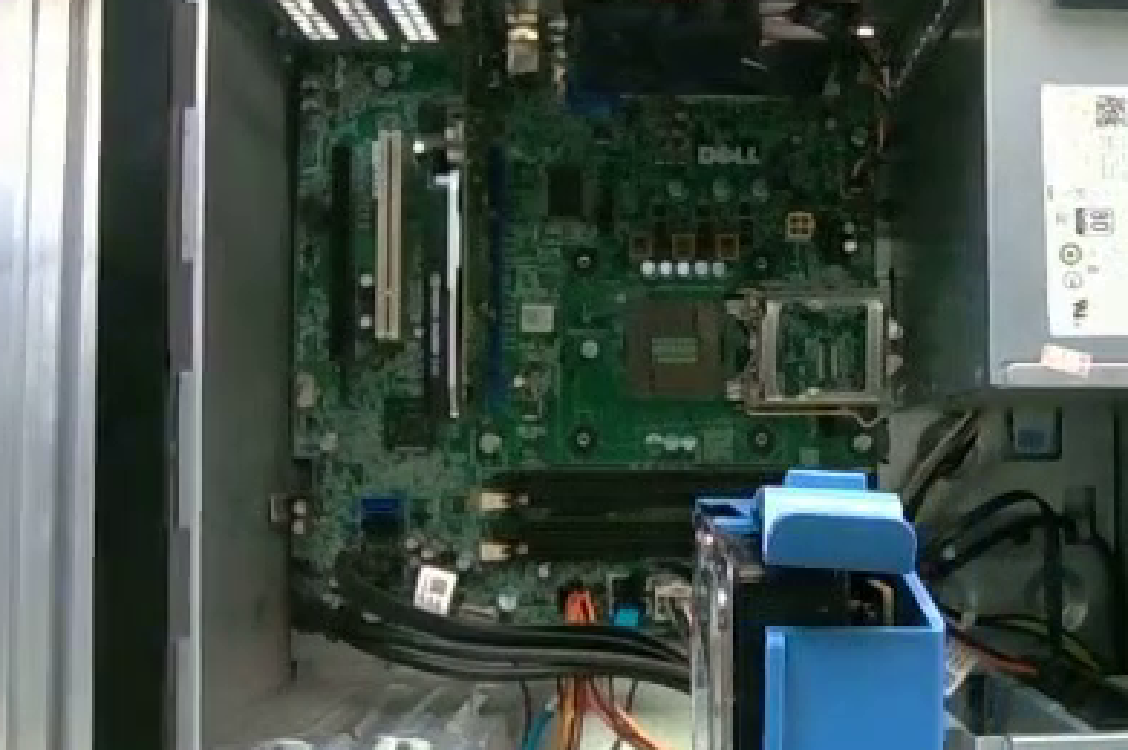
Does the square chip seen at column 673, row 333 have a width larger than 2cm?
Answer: Yes
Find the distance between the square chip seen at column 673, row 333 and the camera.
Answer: It's 48.0cm away.
